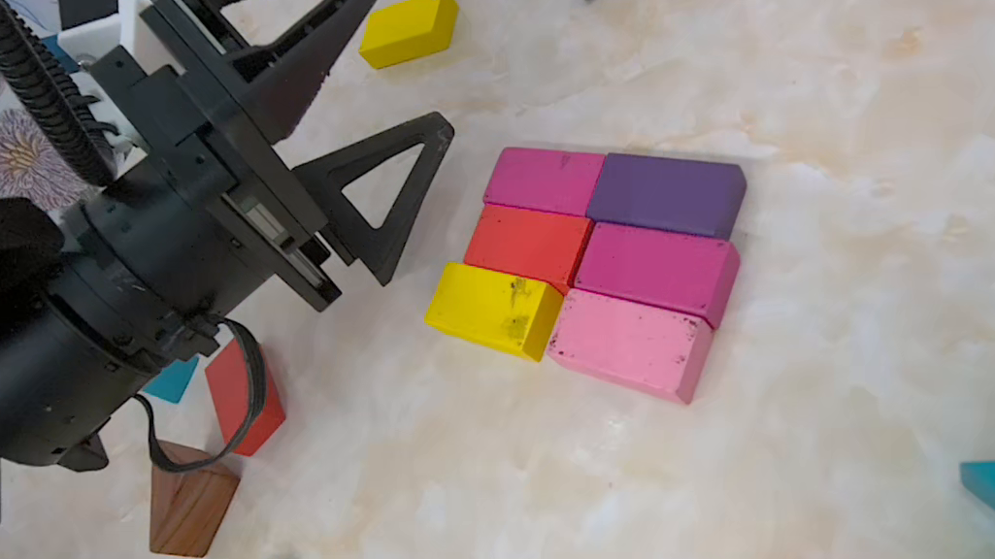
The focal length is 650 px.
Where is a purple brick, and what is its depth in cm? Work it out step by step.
Position in the image: (648, 192)
Opposite edges: (662, 229), (672, 159)
Apparent size = sqrt((672 - 662)^2 + (229 - 159)^2) = 71 px
Physical size ≈ 2.9 cm
Depth = focal length * physical size / apparent size = 650 * 2.9 / 71 = 26.5 cm
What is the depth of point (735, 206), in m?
0.25
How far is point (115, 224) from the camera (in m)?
0.21
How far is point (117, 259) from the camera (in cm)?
20.9
